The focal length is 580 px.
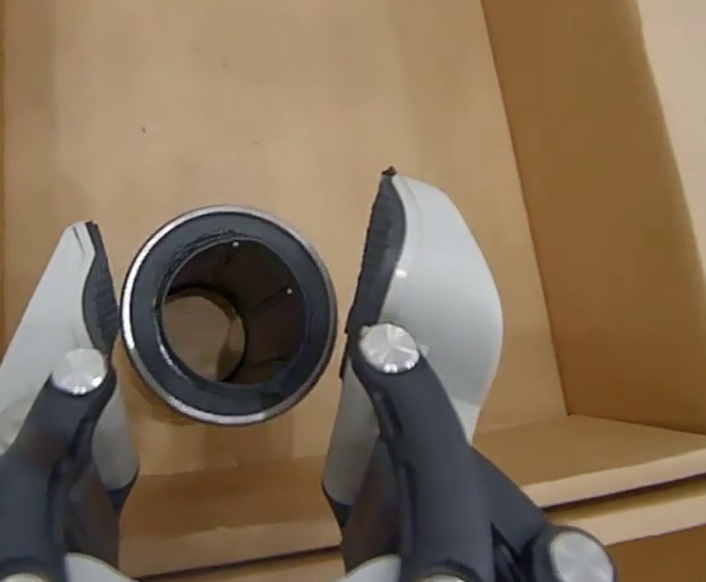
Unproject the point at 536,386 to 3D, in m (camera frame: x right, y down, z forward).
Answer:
(0.067, 0.036, 0.230)

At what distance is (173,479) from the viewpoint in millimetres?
178

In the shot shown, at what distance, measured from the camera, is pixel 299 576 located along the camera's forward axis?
0.132 m

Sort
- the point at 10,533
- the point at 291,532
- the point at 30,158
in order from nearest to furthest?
the point at 10,533 → the point at 291,532 → the point at 30,158

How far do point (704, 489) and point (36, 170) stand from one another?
225mm

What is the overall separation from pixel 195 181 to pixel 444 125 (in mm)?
103

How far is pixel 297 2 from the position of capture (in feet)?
0.716

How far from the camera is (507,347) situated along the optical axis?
0.748ft

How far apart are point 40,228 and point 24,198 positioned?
0.47 inches

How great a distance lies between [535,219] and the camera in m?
0.235

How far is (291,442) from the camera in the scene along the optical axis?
0.652 feet

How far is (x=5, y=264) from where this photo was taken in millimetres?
174

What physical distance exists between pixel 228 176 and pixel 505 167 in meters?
0.113

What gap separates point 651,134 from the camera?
18.6 cm

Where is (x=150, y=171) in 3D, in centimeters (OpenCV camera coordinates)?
(-7.3, -4.2, 19.3)

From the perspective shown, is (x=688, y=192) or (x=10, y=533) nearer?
(x=10, y=533)

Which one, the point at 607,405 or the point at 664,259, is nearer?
the point at 664,259

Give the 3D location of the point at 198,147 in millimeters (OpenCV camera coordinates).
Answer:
(-57, -52, 199)

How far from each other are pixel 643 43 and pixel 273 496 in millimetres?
176

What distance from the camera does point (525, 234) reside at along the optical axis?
236mm

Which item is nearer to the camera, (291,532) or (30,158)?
(291,532)

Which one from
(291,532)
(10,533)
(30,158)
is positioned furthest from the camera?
(30,158)

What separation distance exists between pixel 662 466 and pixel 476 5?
18.9cm
